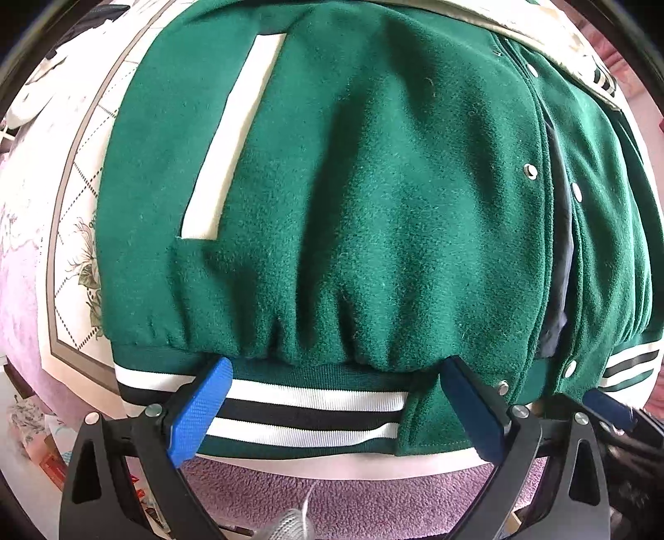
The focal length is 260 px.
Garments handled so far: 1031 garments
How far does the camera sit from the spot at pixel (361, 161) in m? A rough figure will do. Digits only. 0.10
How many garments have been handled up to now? So far, 1031 garments have been handled.
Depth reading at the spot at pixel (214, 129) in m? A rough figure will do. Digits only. 0.11
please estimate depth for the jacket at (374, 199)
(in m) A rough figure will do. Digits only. 0.10
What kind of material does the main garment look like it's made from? It looks like a soft, fuzzy fabric such as wool felt or fleece.
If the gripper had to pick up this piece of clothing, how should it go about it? It should pinch a fold of the thick fabric gently and avoid pulling on the snaps.
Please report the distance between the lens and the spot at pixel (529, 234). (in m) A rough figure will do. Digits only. 0.09
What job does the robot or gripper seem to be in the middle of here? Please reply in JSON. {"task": "handling a garment laid out flat, possibly to fold it", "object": "green varsity-style jacket"}
